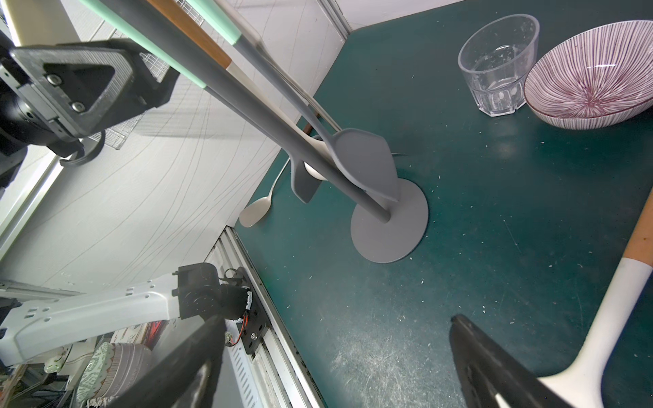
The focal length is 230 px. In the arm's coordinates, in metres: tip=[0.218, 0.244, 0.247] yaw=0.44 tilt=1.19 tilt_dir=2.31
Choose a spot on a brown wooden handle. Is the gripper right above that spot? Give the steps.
Brown wooden handle: at (209, 46)
Going straight down, the gripper lands at: (465, 360)
Gap right in the image ≈ -0.067 m
Gap up in the image ≈ 0.183 m
Image right, in the arm's axes = (cos(yaw), sin(yaw)) = (cos(0.44), sin(0.44)) = (0.905, 0.426)
Image up, in the arm's axes = (-sin(yaw), cos(yaw)) = (-0.426, 0.905)
Move = gap right × image right + gap up × image up = -0.067 × (0.905, 0.426) + 0.183 × (-0.426, 0.905) = (-0.139, 0.137) m
Goal = tip + move = (0.218, 0.244) + (-0.139, 0.137) = (0.079, 0.381) m
Distance to move = √((-0.139)² + 0.137²) = 0.195 m
Lined up (within 0.02 m)? 0.195 ≥ 0.02, so no
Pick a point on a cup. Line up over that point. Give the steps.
Cup: at (497, 55)
Going straight down, the gripper lands at: (465, 360)
Gap right in the image ≈ 0.155 m
Gap up in the image ≈ 0.326 m
Image right, in the arm's axes = (cos(yaw), sin(yaw)) = (cos(0.44), sin(0.44)) = (0.905, 0.426)
Image up, in the arm's axes = (-sin(yaw), cos(yaw)) = (-0.426, 0.905)
Move = gap right × image right + gap up × image up = 0.155 × (0.905, 0.426) + 0.326 × (-0.426, 0.905) = (0.001, 0.361) m
Goal = tip + move = (0.218, 0.244) + (0.001, 0.361) = (0.219, 0.605) m
Distance to move = √(0.001² + 0.361²) = 0.361 m
Lined up before the move (within 0.02 m)? 0.361 ≥ 0.02, so no
